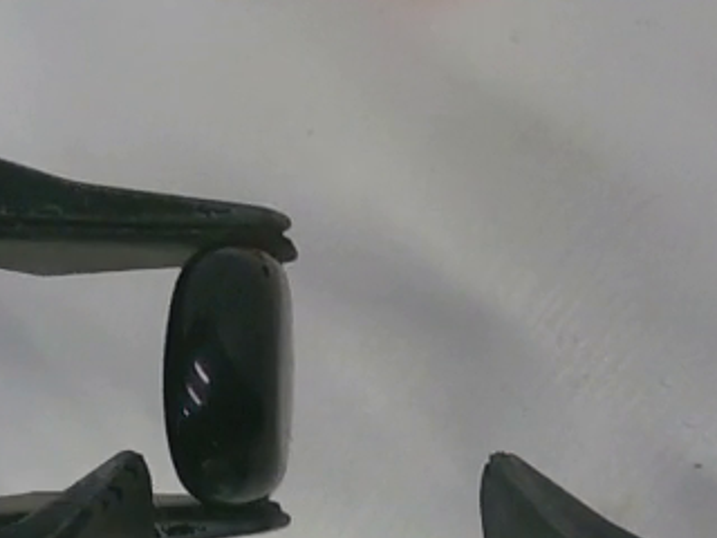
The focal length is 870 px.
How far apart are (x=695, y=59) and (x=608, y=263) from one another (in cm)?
6.8

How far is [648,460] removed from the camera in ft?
0.849

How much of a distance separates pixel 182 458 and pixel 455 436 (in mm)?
158

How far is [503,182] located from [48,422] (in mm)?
221

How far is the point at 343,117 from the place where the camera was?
13.28 inches

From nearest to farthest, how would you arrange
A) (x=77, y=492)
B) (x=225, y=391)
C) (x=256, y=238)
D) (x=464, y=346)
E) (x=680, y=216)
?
(x=77, y=492)
(x=225, y=391)
(x=256, y=238)
(x=680, y=216)
(x=464, y=346)

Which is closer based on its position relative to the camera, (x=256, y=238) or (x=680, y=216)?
(x=256, y=238)

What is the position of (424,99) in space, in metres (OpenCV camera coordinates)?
(0.023, -0.060, 0.323)

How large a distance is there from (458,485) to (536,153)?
0.113 metres

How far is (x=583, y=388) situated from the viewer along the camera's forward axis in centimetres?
27.3

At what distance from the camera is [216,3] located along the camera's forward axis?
0.380 m

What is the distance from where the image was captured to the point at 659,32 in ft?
0.947

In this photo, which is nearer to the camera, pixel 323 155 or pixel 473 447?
pixel 473 447

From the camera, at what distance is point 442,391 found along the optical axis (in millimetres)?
294

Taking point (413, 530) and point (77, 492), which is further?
point (413, 530)

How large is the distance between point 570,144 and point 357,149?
7.9 cm

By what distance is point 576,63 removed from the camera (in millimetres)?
299

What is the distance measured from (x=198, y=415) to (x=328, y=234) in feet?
0.629

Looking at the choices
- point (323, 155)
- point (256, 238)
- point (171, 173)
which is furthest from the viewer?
point (171, 173)

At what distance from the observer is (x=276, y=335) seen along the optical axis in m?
0.147

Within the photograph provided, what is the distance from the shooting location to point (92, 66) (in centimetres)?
40.8

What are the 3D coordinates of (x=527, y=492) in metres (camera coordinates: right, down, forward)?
(0.023, 0.031, 0.118)

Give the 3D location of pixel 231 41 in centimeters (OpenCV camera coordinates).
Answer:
(-5.3, -9.3, 37.1)
